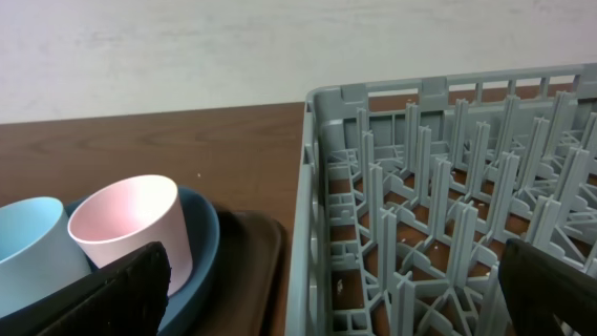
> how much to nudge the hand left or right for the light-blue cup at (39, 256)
Close to 19.6 centimetres left.
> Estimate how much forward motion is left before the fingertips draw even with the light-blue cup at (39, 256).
The light-blue cup at (39, 256) is 10.4 centimetres ahead.
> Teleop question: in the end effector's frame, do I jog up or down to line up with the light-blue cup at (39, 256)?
The gripper should go down.
